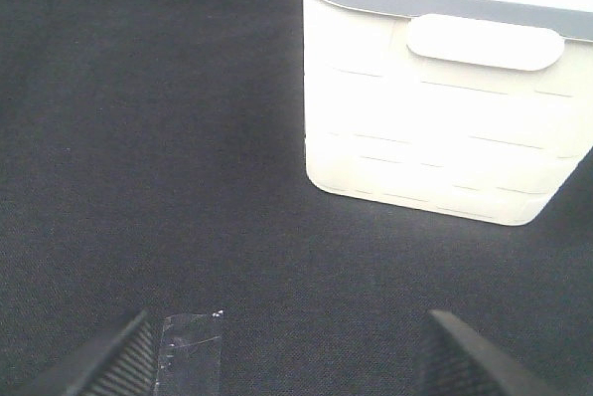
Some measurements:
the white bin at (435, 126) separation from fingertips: 28 centimeters
